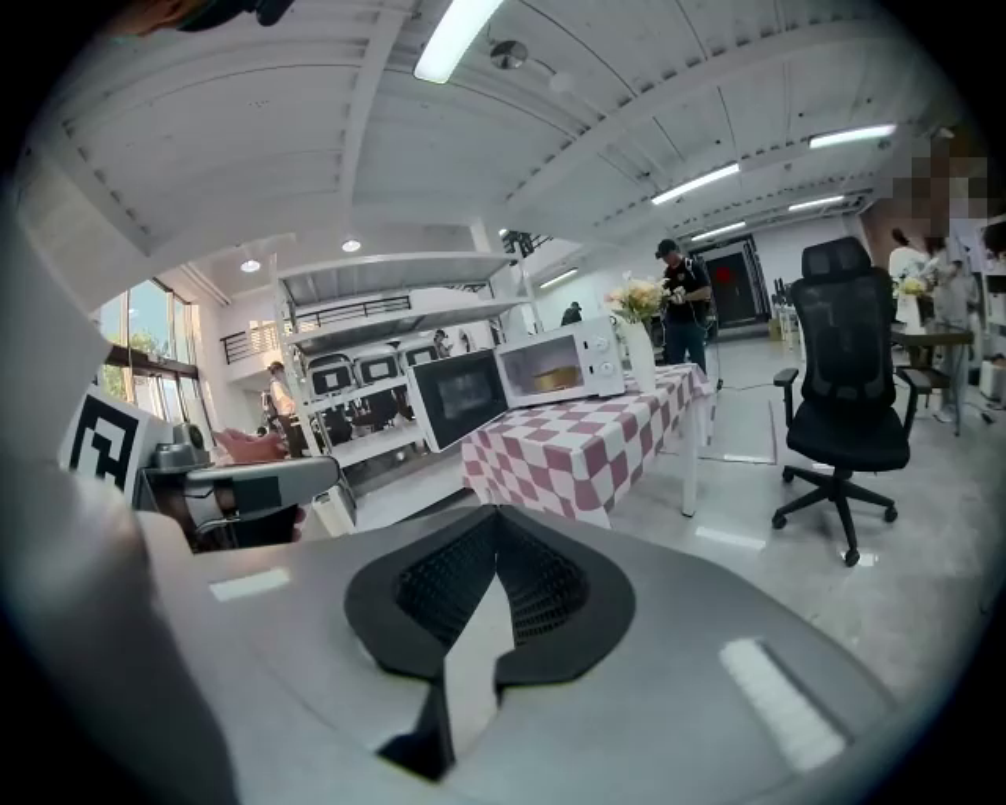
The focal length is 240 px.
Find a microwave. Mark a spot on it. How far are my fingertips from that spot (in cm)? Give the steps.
Where the fingertips would meet: at (486, 506), depth ≈ 10.7 cm
Microwave: at (456, 395), depth ≈ 70.1 cm
Ahead = object depth - fingertip depth = 70.1 - 10.7 = 59.4 cm
Right of the fingertips ≈ -12.6 cm
Down from the fingertips ≈ -5.0 cm
Straight-line distance = √(ahead² + right² + down²) = √(59.4² + (-12.6)² + (-5.0)²) = 60.9 cm
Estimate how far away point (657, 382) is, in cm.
70.2
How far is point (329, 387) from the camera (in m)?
1.292
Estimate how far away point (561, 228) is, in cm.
318.3
